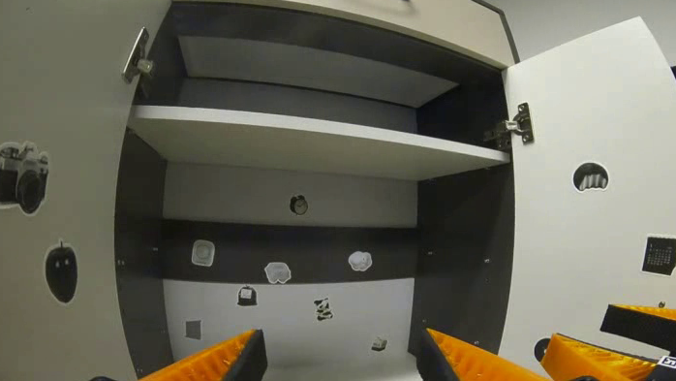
[request] Calculate the distance from the spot at (377, 39) to the spot at (427, 152). In mm, please.
[reply] 167
[request] Who's closer to the camera, the spot at (502, 56) or the spot at (110, 32)?
[reply] spot at (110, 32)
[request] What's the distance from my viewpoint to the spot at (427, 152) in mm?
[reply] 341
[request] How far back from the spot at (117, 75) is the spot at (522, 251) along the optical axis in mm?
[reply] 141
[request] Judging from the image, how far is the spot at (502, 56) from the spot at (117, 75) in mm?
[reply] 444
